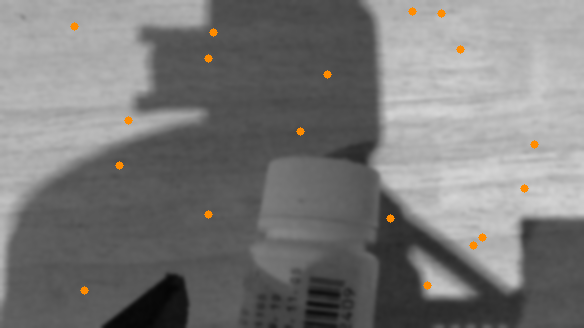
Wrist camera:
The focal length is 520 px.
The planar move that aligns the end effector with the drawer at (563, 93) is forty-seven millimetres to the right and twenty-one millimetres up.
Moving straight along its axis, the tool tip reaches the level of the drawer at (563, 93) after fifty-three millimetres.
